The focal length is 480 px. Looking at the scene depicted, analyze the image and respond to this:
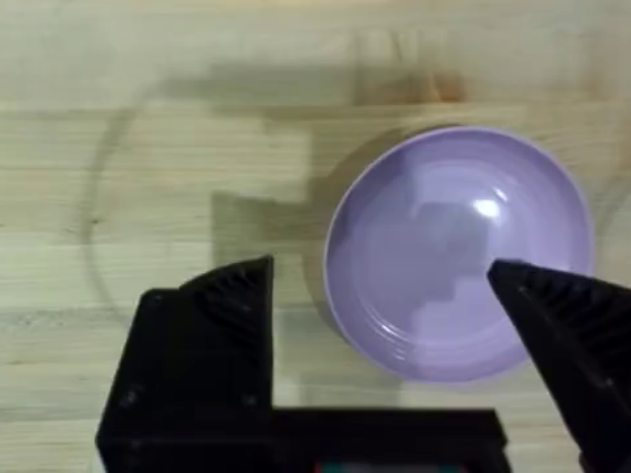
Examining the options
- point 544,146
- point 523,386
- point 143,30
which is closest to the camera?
point 143,30

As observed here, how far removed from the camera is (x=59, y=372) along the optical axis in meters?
0.343

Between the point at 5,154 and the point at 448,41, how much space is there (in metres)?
0.305

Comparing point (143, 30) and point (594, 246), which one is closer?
point (143, 30)

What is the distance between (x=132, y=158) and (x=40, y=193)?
0.229 feet

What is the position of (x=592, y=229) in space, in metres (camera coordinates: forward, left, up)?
(0.342, -0.187, 0.005)

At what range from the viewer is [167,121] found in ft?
1.030

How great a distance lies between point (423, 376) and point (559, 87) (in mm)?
216

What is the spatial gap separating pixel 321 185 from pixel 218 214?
2.90 inches

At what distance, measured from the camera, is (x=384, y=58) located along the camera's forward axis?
318 millimetres

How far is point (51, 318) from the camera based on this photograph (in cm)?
33.4

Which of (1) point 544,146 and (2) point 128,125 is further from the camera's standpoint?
(1) point 544,146

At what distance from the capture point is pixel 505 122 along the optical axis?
331 millimetres

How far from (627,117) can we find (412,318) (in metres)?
0.195

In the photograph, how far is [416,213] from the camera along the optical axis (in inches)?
13.27

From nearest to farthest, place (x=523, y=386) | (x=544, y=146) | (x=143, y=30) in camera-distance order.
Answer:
(x=143, y=30) < (x=544, y=146) < (x=523, y=386)

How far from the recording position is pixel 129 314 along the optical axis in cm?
33.8

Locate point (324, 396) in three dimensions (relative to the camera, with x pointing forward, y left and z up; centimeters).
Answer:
(36.3, -0.6, -12.1)

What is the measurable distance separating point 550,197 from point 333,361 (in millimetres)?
188

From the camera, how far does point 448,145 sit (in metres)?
0.320

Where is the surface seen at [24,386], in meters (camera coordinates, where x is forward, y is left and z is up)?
(0.343, 0.220, -0.114)

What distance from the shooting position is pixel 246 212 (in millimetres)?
330

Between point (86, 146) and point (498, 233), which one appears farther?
point (498, 233)
